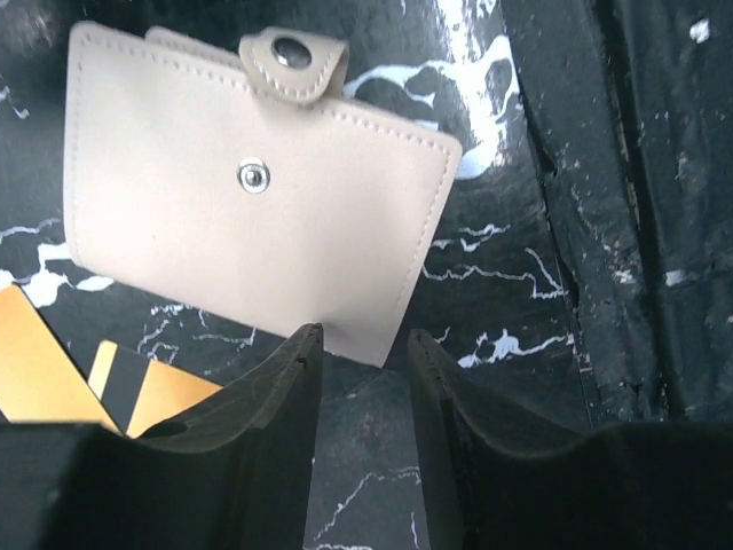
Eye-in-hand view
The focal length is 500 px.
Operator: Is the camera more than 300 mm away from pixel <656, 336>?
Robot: no
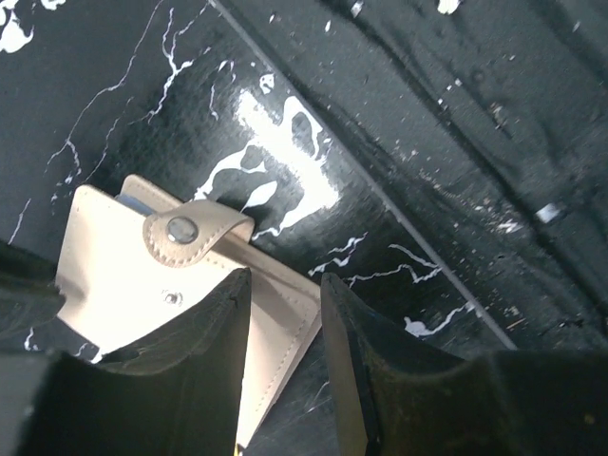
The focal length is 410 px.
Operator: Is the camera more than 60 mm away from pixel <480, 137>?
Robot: yes
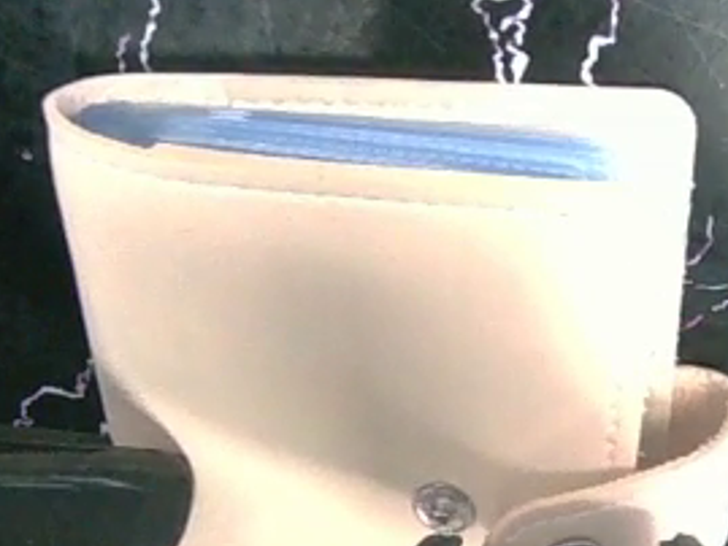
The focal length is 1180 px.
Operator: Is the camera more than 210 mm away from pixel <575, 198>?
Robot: no
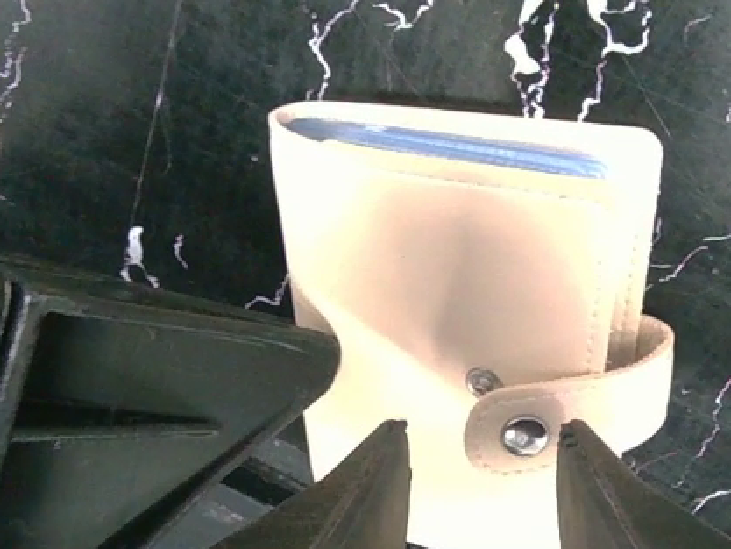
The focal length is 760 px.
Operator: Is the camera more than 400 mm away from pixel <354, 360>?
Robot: no
